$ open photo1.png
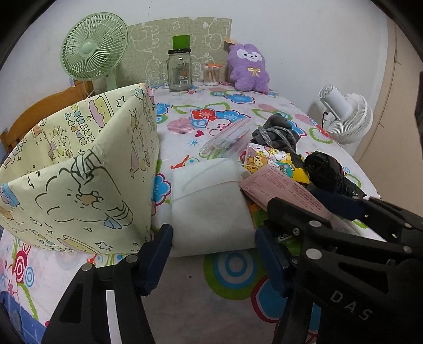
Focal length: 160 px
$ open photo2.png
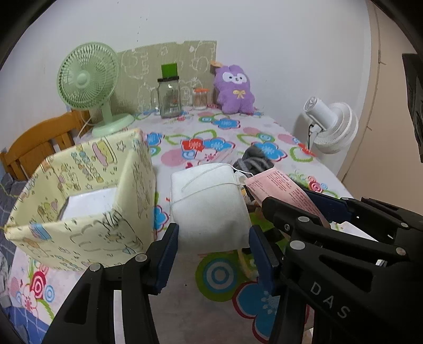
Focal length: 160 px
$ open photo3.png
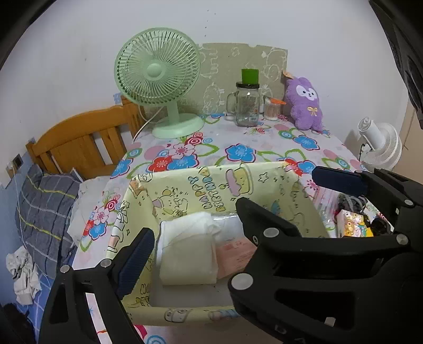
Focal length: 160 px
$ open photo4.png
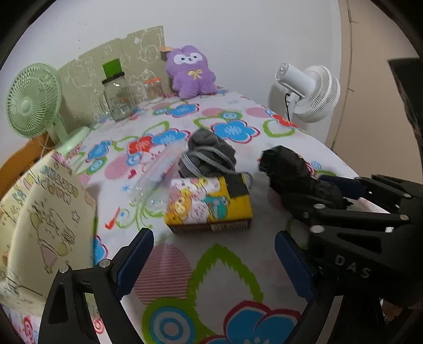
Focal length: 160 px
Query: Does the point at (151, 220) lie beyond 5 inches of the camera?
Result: Yes.
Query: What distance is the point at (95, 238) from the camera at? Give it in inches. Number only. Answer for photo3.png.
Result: 8.7
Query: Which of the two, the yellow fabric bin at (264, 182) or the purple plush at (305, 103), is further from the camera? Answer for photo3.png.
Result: purple plush
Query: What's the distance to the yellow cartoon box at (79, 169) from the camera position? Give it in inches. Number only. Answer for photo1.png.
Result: 2.0
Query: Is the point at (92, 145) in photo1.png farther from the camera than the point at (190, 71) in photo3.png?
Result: No.
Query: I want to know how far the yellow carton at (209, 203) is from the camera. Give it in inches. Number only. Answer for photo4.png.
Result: 5.4
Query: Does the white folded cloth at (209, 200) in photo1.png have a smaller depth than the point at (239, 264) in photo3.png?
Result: Yes.
